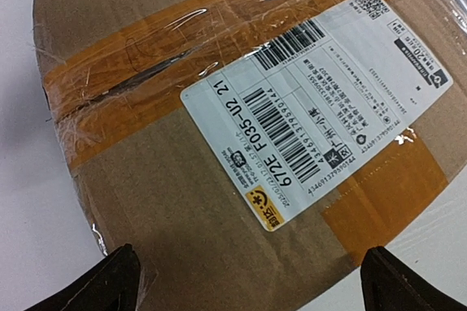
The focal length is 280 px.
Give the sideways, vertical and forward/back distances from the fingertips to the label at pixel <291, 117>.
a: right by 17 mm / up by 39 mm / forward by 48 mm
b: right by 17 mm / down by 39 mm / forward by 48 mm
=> a
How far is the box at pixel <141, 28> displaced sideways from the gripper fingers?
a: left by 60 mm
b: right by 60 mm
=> a
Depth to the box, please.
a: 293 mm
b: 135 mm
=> b
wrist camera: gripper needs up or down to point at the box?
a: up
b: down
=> a
